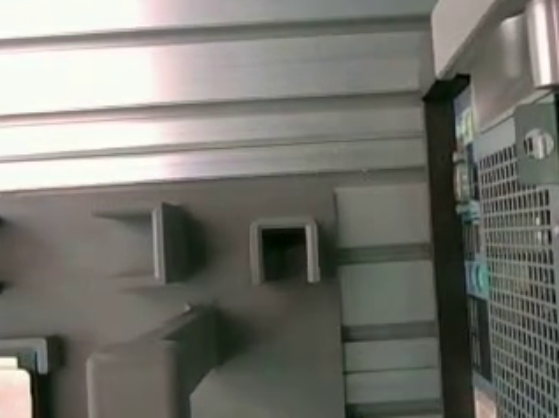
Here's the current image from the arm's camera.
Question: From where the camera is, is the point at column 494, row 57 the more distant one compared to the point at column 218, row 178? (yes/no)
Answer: No.

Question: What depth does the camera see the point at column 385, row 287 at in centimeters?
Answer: 35.6cm.

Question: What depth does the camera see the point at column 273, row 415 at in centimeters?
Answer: 35.1cm.

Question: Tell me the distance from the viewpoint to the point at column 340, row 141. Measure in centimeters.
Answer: 36.1cm.

